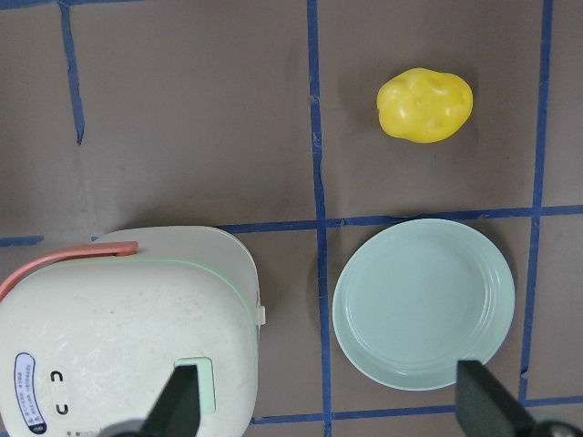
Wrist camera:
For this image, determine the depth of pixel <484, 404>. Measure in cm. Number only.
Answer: 12.5
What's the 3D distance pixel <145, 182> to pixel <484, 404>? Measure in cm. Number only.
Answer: 40.4
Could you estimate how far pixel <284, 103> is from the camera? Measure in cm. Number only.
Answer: 44.0
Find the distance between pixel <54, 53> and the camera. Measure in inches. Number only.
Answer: 16.7
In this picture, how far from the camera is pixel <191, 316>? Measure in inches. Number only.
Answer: 11.5
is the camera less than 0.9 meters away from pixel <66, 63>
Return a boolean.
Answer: True
